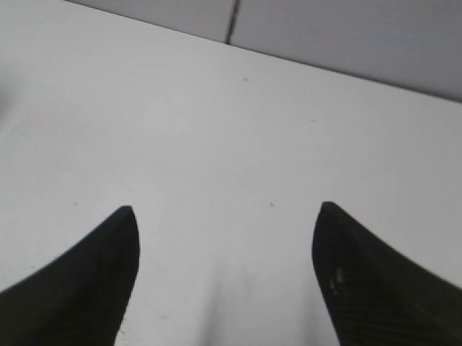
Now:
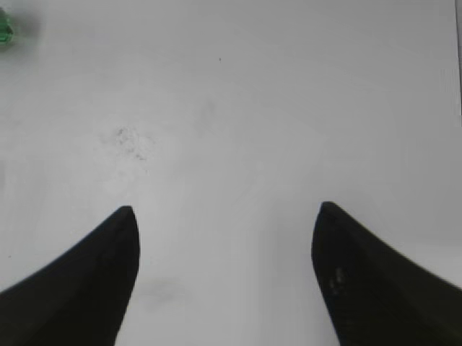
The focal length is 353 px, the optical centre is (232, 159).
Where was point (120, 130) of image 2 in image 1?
hidden
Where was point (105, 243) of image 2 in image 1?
on the gripper
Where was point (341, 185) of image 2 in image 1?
out of view
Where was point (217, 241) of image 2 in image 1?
out of view
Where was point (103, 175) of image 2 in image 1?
out of view
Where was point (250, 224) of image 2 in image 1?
out of view
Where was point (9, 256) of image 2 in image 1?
out of view
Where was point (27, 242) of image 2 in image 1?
out of view
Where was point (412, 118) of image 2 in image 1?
out of view
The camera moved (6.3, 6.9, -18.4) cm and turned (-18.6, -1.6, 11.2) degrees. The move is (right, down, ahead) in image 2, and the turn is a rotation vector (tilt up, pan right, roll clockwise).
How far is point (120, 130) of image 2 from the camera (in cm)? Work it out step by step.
Same point in image 1: hidden, so can't triangulate
Depth by eye ~ 43.7 cm
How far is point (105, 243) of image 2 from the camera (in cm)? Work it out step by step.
Same point in image 1: it moves with the camera, so can't triangulate
Depth by eye ~ 9.0 cm
